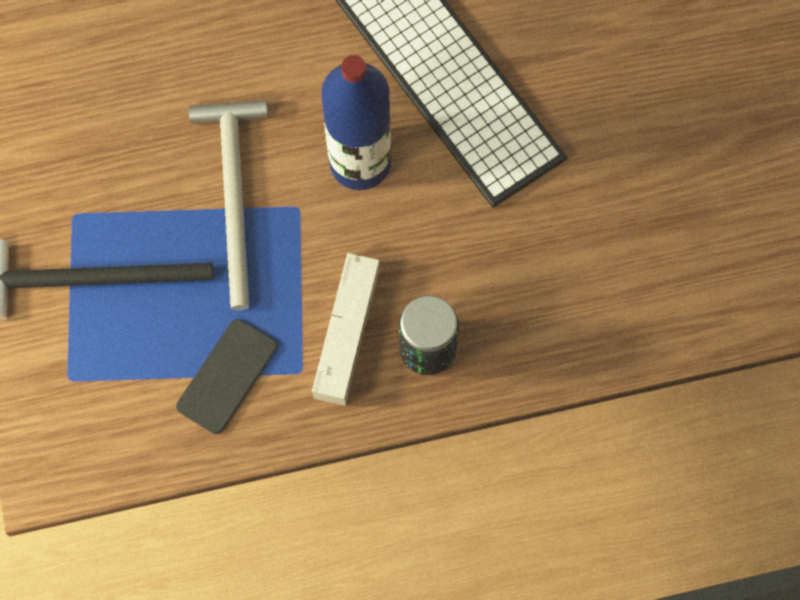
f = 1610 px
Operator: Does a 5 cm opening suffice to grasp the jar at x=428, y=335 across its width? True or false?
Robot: false
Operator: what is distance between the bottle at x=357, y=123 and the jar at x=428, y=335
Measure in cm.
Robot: 29 cm
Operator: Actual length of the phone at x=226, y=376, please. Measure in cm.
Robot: 15 cm
